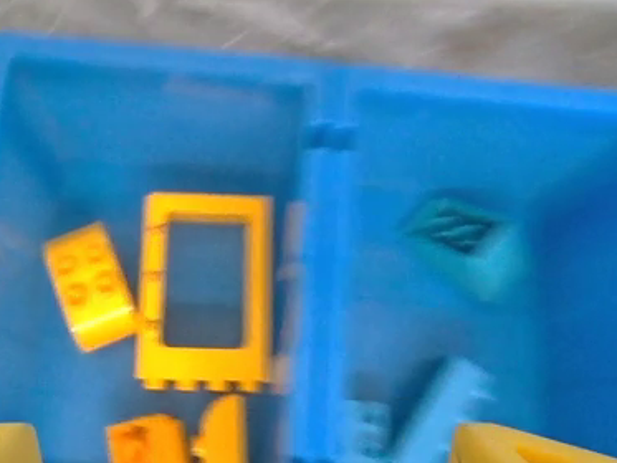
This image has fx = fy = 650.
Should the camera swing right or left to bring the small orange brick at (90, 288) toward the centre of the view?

left

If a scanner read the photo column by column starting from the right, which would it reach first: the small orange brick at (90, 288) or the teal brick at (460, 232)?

the teal brick

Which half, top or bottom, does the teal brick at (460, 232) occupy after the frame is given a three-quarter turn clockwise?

top

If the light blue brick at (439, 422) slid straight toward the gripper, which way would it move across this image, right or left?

left

